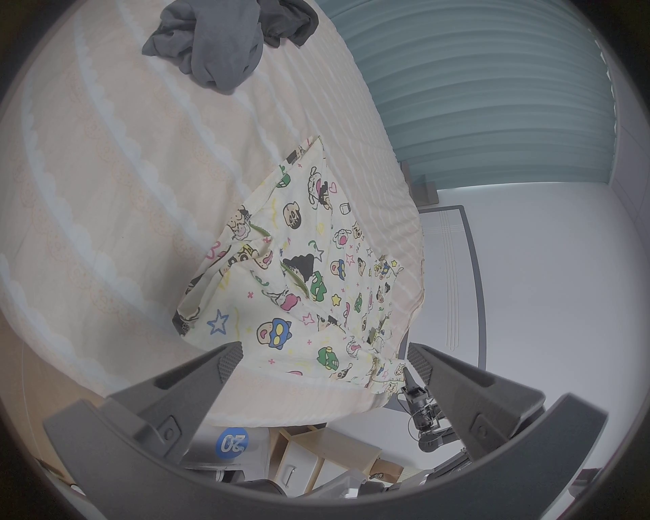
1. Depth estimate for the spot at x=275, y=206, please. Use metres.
0.211
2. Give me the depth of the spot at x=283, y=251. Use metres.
0.223
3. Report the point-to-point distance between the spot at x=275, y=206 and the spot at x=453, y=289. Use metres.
1.115
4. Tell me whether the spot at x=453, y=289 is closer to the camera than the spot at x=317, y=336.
No.
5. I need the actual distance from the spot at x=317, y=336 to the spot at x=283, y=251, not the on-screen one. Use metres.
0.145
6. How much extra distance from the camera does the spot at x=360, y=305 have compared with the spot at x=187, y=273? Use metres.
0.294
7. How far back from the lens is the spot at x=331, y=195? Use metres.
0.329
